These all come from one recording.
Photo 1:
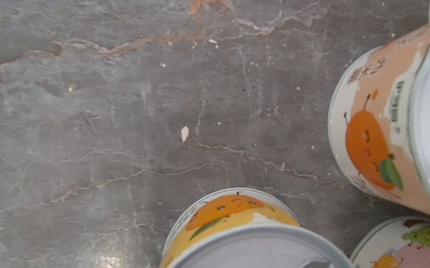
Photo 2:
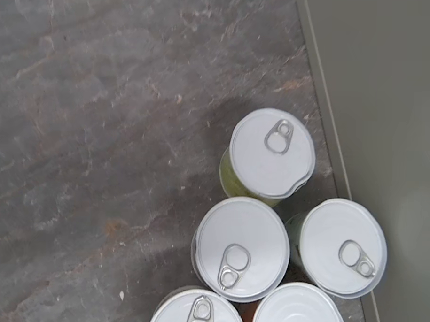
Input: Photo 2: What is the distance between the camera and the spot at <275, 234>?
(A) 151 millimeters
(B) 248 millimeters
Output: (B)
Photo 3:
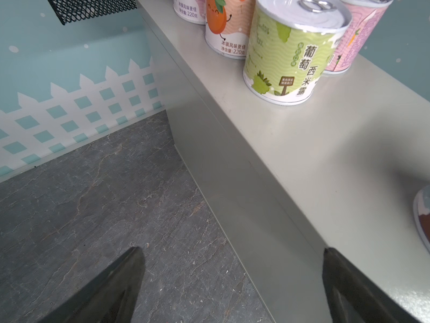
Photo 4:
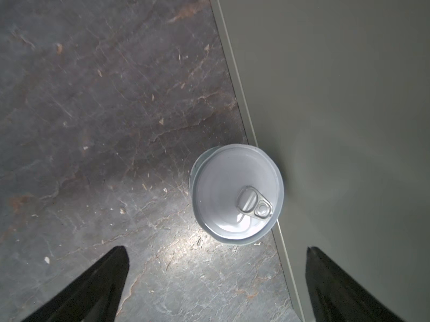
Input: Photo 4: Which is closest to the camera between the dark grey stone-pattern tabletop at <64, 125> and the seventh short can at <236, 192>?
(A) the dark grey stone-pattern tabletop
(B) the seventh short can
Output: (B)
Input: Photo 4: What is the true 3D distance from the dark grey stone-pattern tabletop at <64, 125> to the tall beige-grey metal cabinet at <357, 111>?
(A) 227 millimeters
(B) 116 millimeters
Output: (A)
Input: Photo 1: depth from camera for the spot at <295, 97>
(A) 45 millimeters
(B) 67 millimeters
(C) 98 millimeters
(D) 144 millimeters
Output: (D)
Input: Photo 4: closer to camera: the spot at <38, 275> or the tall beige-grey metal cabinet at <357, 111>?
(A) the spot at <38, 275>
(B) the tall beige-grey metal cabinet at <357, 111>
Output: (B)
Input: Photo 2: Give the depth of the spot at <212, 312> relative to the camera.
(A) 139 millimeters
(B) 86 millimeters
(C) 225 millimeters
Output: (C)
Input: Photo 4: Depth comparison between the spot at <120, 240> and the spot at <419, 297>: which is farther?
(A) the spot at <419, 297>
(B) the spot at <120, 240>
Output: (B)
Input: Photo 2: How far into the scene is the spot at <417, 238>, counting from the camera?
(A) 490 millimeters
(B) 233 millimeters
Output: (B)
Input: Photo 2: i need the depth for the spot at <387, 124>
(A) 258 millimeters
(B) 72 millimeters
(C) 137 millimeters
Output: (A)
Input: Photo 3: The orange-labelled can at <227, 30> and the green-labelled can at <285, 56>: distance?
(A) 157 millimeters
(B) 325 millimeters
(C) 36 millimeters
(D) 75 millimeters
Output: (D)
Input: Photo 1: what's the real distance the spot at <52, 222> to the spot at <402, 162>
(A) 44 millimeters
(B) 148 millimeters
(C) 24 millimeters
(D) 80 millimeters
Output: (B)
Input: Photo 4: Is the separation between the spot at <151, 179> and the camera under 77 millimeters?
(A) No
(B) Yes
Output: (A)
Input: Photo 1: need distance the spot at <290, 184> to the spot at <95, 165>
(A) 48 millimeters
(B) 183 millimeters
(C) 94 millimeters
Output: (C)
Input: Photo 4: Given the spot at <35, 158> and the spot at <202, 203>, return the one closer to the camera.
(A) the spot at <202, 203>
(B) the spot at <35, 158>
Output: (A)
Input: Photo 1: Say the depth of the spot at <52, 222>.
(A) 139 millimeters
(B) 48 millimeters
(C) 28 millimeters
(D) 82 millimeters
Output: (A)
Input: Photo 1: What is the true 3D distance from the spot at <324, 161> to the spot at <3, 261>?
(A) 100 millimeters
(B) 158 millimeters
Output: (B)
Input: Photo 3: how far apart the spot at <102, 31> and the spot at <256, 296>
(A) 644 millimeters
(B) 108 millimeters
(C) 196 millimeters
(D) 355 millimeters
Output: (A)
